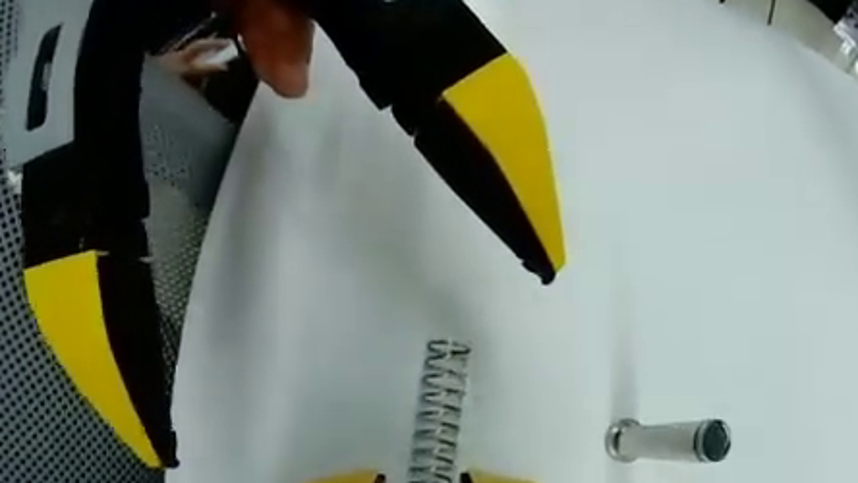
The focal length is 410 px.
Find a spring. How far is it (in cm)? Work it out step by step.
Pixel: (445, 366)
Edges: (415, 413), (461, 418)
Apparent size = √((461 - 415)² + (418 - 413)²) = 46 px
True size ≈ 1.6 cm
Distance from the camera = focal length × true size / apparent size = 410 × 1.6 / 46 = 14.3 cm
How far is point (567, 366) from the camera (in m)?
0.14
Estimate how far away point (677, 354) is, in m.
0.14
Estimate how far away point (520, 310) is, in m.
0.15
